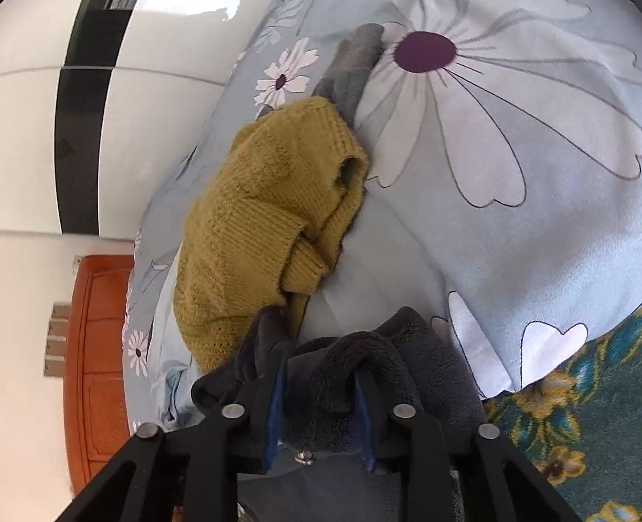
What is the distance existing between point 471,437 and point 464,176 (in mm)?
107

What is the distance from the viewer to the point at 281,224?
209 millimetres

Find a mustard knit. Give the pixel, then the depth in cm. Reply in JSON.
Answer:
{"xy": [251, 226], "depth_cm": 22.0}

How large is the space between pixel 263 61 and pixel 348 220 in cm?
52.9

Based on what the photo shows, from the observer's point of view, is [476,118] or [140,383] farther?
[140,383]

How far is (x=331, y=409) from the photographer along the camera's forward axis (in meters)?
0.10

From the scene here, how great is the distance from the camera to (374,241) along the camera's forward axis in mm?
179

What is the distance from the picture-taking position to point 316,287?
0.692 ft

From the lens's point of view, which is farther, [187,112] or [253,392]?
[187,112]

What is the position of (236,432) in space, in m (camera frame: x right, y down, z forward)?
(-0.024, 0.049, 0.068)

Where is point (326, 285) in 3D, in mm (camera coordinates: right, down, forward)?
(4, 19, 216)

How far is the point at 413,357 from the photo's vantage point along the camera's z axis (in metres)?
0.12

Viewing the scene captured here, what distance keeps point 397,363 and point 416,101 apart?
5.50 inches

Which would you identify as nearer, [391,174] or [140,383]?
[391,174]

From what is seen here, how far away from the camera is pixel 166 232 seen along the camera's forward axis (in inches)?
36.12

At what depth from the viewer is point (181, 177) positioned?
3.295 feet

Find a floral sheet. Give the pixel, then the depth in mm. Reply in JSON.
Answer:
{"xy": [523, 161], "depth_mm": 91}

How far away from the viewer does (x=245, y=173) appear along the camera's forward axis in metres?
0.24

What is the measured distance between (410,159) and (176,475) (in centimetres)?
17.1
